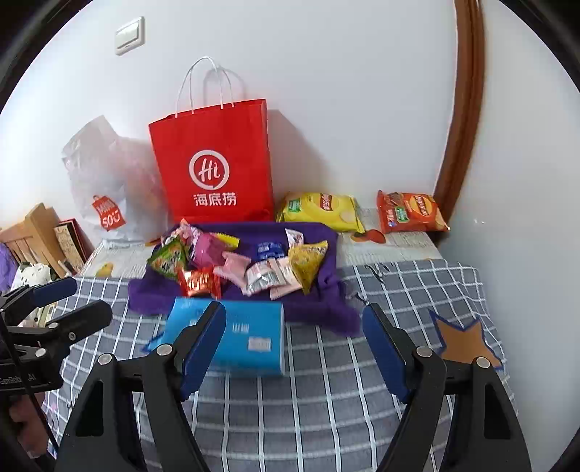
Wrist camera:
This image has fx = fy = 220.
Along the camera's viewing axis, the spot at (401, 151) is 0.472 m out.
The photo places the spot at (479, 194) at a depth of 0.396 m.
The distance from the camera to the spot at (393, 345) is 0.076 m.
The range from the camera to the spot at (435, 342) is 0.271 m.
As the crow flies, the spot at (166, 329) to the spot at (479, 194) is 0.673 m.
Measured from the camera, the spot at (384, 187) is 0.538 m away.
